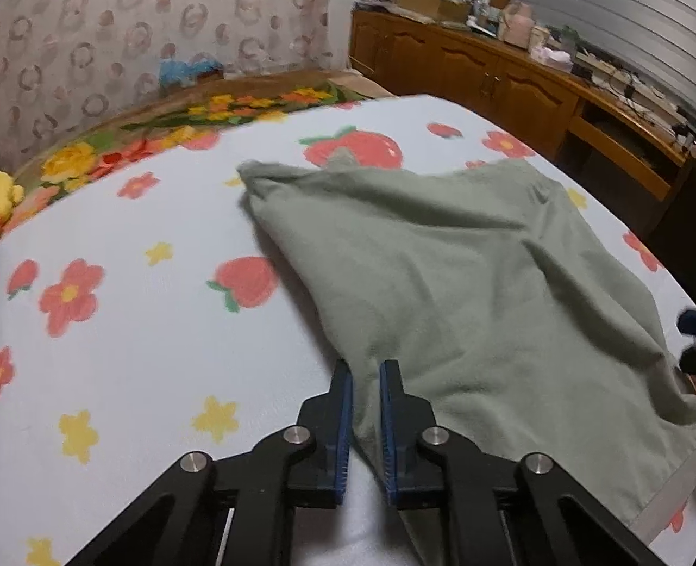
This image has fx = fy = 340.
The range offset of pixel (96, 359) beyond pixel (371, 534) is 3.1 cm.
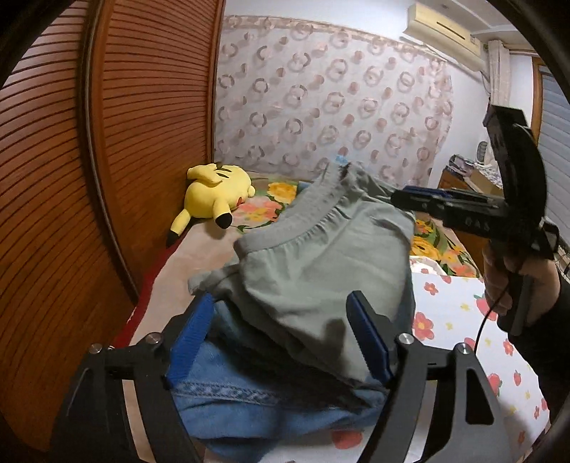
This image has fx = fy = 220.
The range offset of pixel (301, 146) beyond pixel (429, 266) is 112.4 cm.
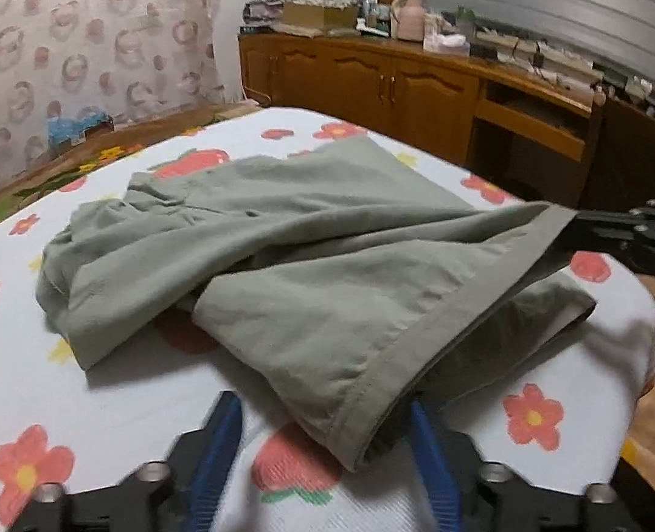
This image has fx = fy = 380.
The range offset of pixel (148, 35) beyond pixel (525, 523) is 145.0 cm.
